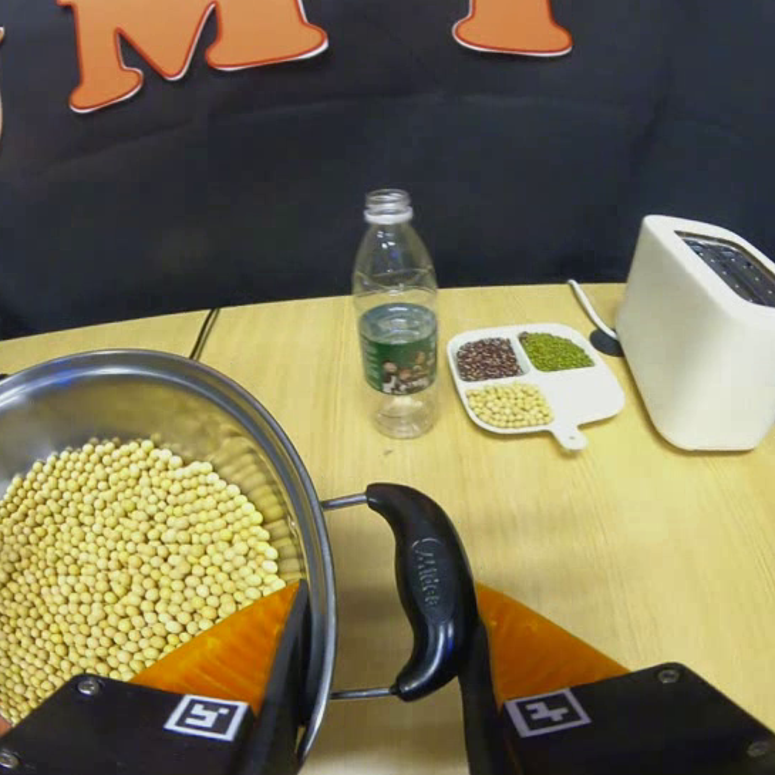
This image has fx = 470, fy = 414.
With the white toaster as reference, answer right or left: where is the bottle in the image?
left
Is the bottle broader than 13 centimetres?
no
